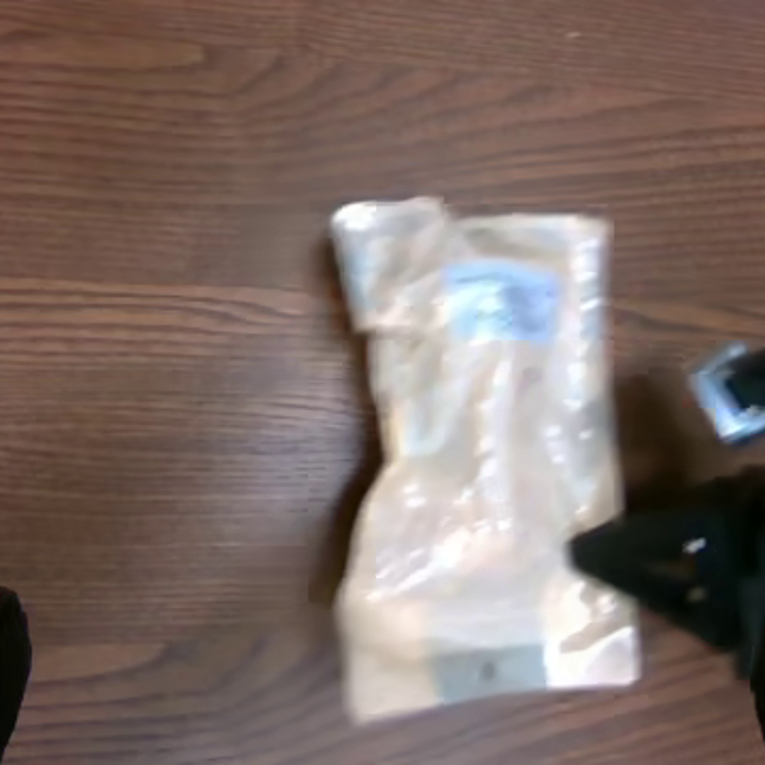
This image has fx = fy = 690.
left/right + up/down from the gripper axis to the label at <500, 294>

Right 2.2 inches, down 1.3 inches

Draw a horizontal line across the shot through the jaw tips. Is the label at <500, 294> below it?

No

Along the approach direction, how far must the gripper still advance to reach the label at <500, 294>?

Approx. 9.5 inches

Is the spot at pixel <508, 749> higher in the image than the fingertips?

No

